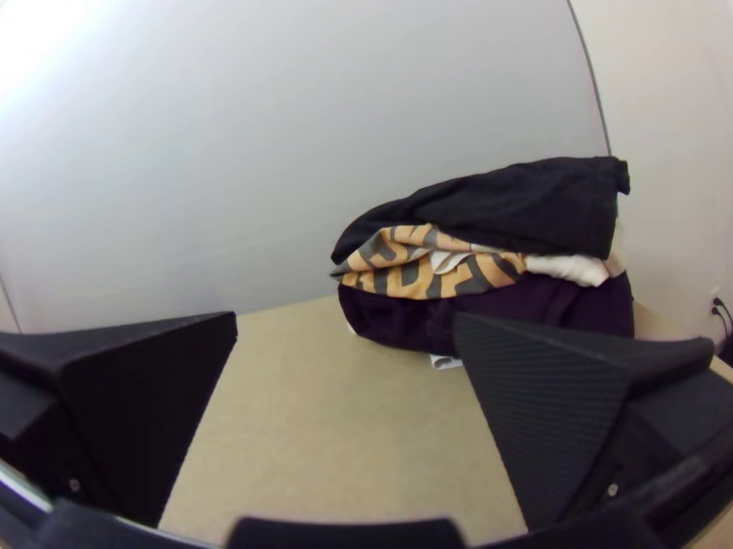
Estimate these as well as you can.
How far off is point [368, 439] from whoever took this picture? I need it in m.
0.262m
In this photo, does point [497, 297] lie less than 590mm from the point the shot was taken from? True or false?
true
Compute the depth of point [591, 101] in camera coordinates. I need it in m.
0.577m
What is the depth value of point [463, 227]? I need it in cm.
30.7cm
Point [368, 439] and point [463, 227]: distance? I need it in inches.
7.9in
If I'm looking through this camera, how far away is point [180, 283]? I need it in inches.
27.8in
